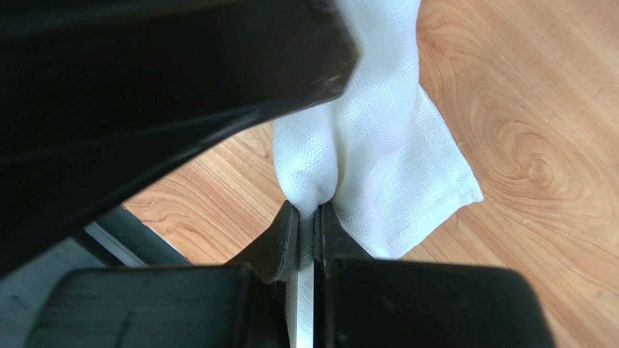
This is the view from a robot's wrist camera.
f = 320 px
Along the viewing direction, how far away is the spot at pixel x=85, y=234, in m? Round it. 0.19
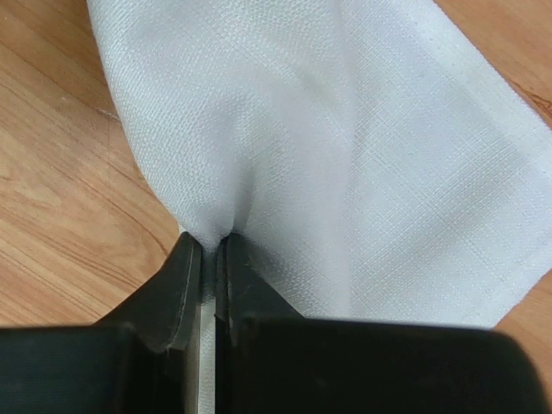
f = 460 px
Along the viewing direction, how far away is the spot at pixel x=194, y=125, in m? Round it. 0.13
